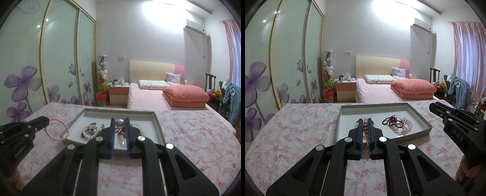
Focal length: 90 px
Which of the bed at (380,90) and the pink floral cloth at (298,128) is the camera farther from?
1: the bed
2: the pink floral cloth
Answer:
1
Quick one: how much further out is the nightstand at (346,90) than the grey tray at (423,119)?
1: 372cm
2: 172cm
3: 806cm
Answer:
2
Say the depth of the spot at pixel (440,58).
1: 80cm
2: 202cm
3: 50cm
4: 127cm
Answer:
2
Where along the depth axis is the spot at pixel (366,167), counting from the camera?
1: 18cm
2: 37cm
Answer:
1
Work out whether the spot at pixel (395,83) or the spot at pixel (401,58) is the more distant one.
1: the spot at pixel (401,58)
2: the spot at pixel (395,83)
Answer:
1
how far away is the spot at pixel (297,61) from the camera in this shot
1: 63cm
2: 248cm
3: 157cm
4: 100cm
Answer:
4
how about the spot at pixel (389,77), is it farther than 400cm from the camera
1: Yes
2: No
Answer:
2
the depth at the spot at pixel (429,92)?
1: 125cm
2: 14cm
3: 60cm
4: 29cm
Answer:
1
